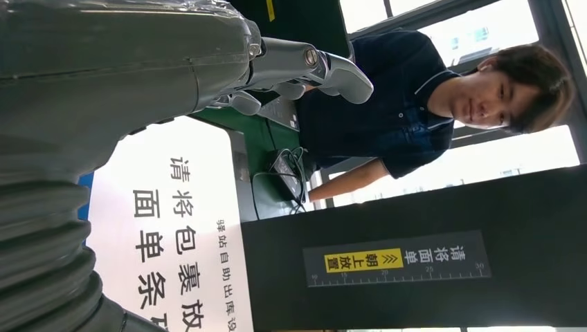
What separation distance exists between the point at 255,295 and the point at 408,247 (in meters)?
0.222

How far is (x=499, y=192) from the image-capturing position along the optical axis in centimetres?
31.5

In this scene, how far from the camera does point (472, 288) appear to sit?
0.316 meters

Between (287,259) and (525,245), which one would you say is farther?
(287,259)

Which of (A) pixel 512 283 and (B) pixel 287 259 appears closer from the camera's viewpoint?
(A) pixel 512 283

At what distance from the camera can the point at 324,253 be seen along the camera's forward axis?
0.387 m

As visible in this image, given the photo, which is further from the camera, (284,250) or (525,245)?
(284,250)

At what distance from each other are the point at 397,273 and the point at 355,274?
1.99 inches

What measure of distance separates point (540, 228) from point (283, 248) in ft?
0.959

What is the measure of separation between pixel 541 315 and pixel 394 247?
14.9 centimetres

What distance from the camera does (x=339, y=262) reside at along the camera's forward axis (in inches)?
14.90

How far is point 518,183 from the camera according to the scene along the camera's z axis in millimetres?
309

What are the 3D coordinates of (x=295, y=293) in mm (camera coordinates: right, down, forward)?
(1, 168, 399)

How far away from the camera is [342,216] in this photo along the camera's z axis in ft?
1.254

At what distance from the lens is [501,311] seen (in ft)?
0.998

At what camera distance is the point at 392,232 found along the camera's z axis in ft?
1.162

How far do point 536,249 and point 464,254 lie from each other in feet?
0.216

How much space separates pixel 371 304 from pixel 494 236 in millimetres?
157

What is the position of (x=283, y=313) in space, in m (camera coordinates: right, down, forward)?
(-0.016, 0.197, 0.403)

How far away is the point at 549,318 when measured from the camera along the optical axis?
289 mm

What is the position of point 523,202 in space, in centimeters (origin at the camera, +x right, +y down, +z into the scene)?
(23.6, 3.5, 30.5)
